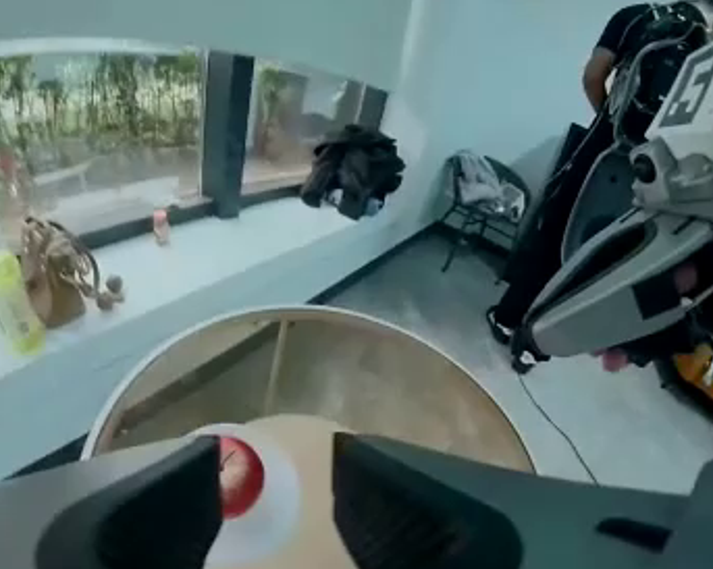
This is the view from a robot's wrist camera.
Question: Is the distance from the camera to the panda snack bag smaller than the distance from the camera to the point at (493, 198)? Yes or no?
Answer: I can't answer that: there isn't a panda snack bag in the photo.

